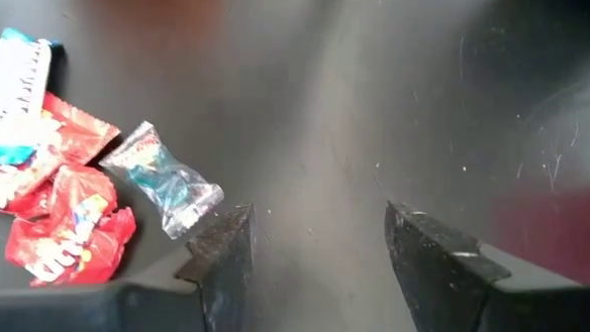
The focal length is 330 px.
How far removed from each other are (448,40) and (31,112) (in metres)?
0.30

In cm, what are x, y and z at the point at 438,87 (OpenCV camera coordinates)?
(11.0, -6.0, 25.2)

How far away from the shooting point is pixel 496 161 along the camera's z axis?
9.50 inches

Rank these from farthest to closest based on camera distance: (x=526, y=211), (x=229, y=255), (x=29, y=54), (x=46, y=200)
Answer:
(x=526, y=211) > (x=29, y=54) > (x=46, y=200) > (x=229, y=255)

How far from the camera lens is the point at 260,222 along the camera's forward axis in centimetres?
20.1

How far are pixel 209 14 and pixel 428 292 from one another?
233mm

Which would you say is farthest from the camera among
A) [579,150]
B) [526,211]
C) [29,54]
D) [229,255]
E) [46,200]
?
[579,150]

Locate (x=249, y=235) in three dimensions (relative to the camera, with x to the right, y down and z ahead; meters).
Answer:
(-0.014, 0.021, 0.097)

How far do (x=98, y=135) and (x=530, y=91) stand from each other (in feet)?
1.04

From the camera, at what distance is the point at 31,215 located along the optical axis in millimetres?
169

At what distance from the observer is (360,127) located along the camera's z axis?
231mm

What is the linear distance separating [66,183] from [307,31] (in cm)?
18.7

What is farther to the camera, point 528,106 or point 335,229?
point 528,106

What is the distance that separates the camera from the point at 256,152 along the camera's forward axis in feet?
0.70

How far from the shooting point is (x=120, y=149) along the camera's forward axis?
0.19 meters

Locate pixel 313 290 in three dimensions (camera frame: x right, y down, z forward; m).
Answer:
(0.011, 0.073, 0.195)

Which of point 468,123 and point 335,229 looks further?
point 468,123

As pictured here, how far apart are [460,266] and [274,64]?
0.648 feet

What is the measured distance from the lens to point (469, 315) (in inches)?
2.62

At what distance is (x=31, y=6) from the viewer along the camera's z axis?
21.8cm

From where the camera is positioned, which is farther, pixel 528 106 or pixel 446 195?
pixel 528 106

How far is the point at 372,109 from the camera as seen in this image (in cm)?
23.7

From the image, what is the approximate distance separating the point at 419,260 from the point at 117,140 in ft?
0.62
